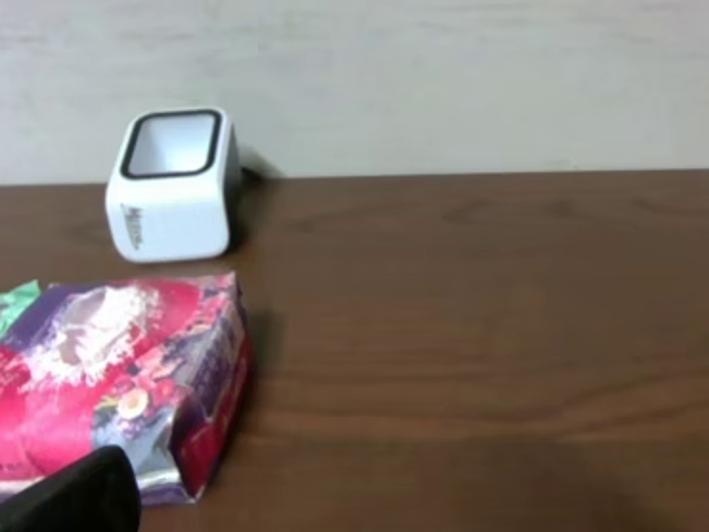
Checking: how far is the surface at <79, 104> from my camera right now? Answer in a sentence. The surface at <79, 104> has a depth from the camera of 24.5 in.
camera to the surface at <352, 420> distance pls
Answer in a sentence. The depth at the surface at <352, 420> is 13.2 in.
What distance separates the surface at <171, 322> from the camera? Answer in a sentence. In camera coordinates, the surface at <171, 322> has a depth of 12.9 in.
